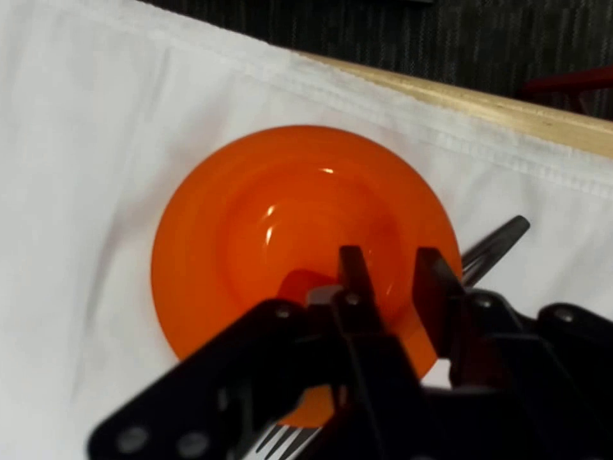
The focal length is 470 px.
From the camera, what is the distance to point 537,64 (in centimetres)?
117.3

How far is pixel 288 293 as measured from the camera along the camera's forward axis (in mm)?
207

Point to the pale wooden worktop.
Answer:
(513, 121)

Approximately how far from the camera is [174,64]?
0.701 feet

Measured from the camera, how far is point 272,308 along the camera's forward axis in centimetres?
11.7

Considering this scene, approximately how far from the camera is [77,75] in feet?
0.71

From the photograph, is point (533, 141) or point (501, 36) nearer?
point (533, 141)

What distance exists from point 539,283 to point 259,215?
0.13 meters

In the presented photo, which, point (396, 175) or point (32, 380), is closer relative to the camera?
point (396, 175)

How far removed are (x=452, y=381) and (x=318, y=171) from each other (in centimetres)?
10.2

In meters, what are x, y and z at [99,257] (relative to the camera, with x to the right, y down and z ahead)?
(-0.102, 0.014, 0.231)

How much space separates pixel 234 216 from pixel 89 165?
0.08m

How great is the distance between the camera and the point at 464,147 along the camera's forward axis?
8.32 inches

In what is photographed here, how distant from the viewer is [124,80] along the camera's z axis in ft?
0.71

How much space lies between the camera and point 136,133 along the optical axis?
220 millimetres

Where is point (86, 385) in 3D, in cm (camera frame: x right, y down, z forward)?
(-11.5, 8.1, 24.5)

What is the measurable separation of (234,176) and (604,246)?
0.17 m

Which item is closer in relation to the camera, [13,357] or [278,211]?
[278,211]
